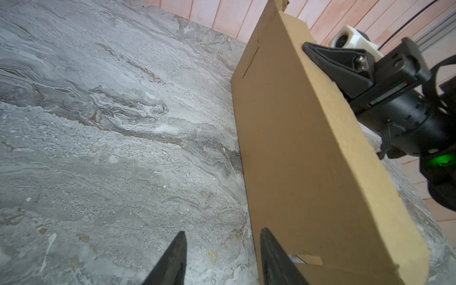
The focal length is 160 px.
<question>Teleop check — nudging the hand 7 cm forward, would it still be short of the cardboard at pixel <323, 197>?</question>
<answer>nope</answer>
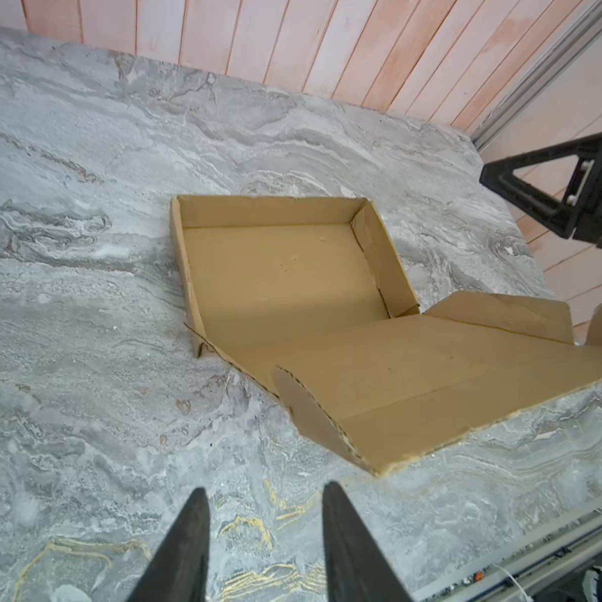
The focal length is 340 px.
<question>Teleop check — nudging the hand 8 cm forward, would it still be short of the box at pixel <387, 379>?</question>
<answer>yep</answer>
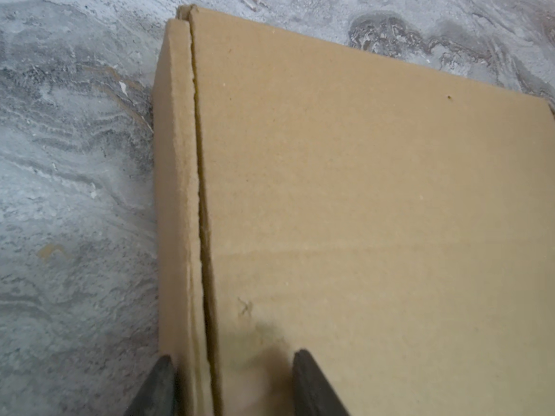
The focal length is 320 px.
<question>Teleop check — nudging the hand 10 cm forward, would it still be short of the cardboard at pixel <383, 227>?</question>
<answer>nope</answer>
